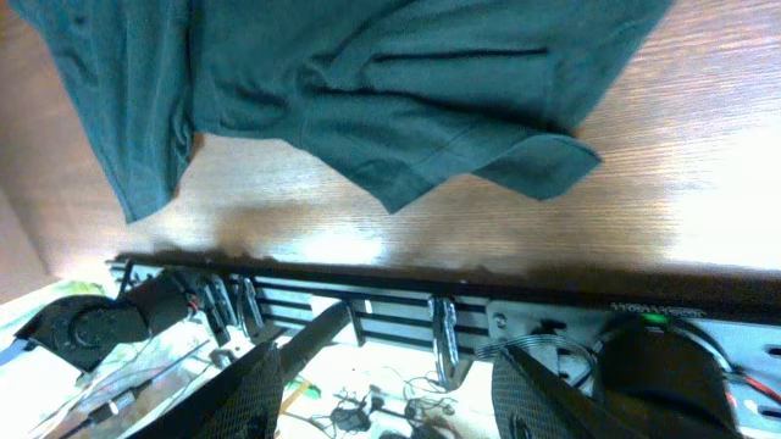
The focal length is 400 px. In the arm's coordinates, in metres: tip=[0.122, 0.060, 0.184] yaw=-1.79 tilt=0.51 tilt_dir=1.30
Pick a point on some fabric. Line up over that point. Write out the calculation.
Fabric: pixel (427, 90)
Spot straight below the gripper: (535, 170)
Gap right in the image: about -0.076 m
Gap up in the image: about 0.043 m
Image right, in the arm's axes = (cos(yaw), sin(yaw)) = (cos(-1.79), sin(-1.79)) = (-0.217, -0.976)
Image up, in the arm's axes = (-sin(yaw), cos(yaw)) = (0.976, -0.217)
Move = gap right * image right + gap up * image up = -0.076 * (-0.217, -0.976) + 0.043 * (0.976, -0.217) = (0.058, 0.065) m
Target = tip + move = (0.122, 0.060) + (0.058, 0.065) = (0.180, 0.125) m
Length of the move = sqrt(0.058^2 + 0.065^2) = 0.087 m
Lined up to begin with (within 0.02 m)? 0.087 >= 0.02, so no
